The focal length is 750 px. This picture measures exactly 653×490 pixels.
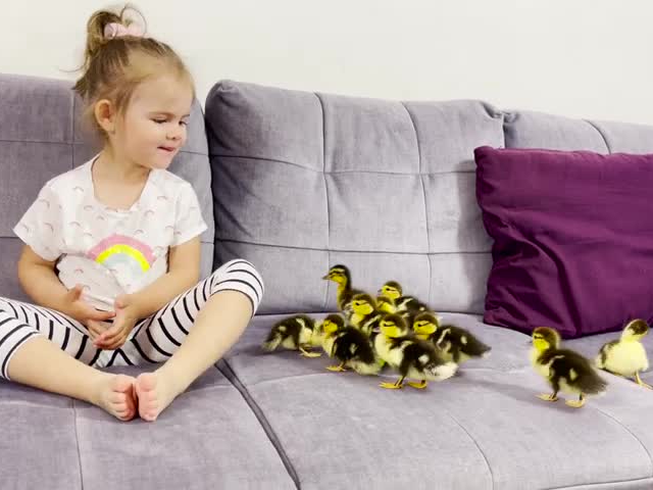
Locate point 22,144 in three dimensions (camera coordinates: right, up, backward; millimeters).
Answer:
(-667, 221, -1648)

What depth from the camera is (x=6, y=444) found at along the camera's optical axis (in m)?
1.00

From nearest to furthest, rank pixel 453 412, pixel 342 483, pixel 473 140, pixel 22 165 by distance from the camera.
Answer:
pixel 342 483 < pixel 453 412 < pixel 22 165 < pixel 473 140

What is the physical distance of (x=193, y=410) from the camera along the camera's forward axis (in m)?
1.17

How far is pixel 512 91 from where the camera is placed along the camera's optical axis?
2602 mm

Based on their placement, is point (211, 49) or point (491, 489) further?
point (211, 49)

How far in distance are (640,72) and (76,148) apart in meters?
2.07

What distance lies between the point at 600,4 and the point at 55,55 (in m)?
1.85

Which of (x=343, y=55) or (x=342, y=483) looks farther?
(x=343, y=55)

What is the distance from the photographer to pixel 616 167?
1.94 m

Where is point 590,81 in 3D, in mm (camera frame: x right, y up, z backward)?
(941, 584, -2708)

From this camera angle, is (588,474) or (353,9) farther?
(353,9)

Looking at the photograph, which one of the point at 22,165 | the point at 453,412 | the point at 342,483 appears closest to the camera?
the point at 342,483

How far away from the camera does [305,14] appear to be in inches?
89.9

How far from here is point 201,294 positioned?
1445mm

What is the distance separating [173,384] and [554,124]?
1402 millimetres

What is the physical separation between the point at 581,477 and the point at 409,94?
5.23ft

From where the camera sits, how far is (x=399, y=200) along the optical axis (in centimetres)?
193

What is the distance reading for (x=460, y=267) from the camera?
6.41ft

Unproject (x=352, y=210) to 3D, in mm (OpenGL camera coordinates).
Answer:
(64, 85, -1876)

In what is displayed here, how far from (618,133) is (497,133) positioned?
388mm

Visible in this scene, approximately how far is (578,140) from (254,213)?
0.95 meters

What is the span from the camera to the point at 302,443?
1.08 meters
